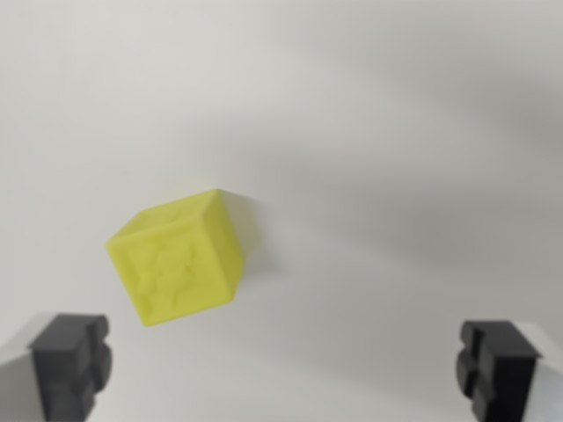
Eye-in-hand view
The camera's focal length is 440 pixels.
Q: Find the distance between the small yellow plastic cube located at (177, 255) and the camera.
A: Its depth is about 24.1 cm.
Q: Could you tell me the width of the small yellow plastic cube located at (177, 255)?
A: 7.2 cm wide.
